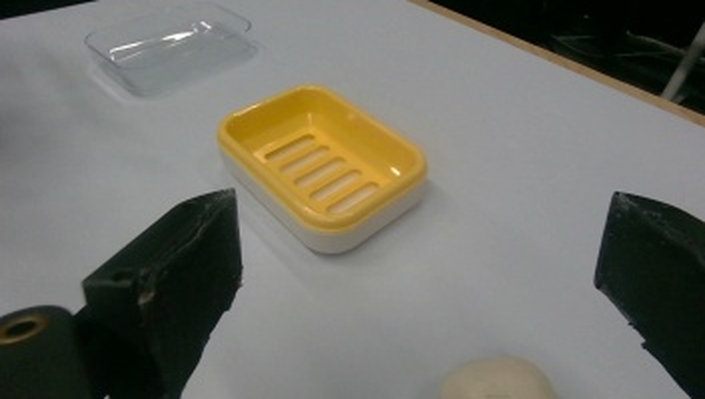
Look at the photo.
Question: What depth does the camera see the soap bar seen at [500, 398] at? A rough figure will do.
Answer: Approximately 7 inches.

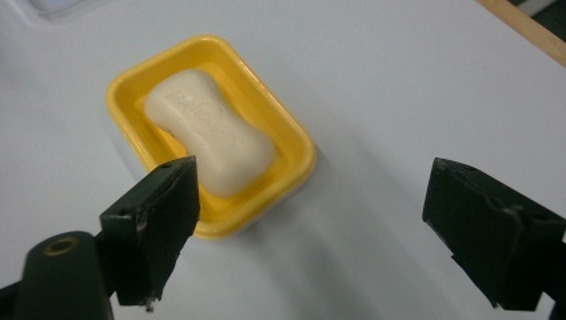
Question: What depth does the camera see the dish seen at [294, 134] at? A rough figure will do.
Answer: Approximately 7 inches.

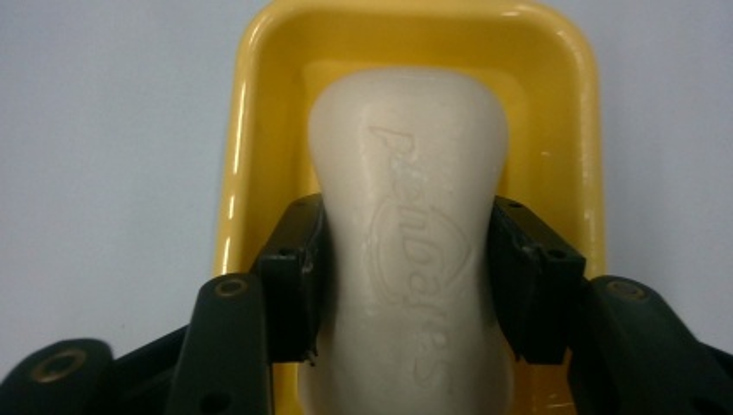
Question: What depth does the camera see the cream soap bar seen at [410, 215] at? A rough figure will do.
Answer: Approximately 3 inches.

